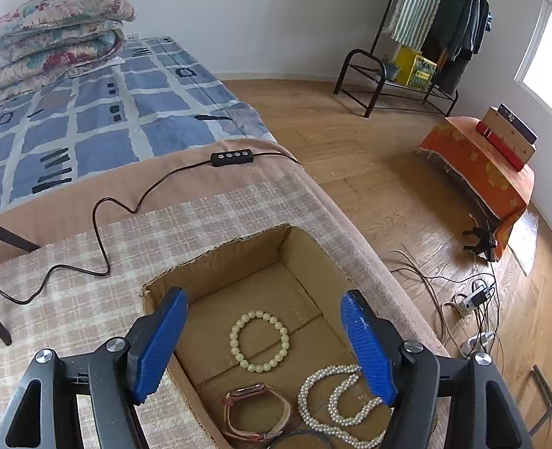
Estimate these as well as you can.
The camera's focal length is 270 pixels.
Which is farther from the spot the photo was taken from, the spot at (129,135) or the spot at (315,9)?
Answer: The spot at (315,9) is the farther one.
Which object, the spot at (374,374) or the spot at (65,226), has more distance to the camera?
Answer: My answer is the spot at (65,226).
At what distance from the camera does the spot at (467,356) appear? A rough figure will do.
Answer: Roughly 60 cm.
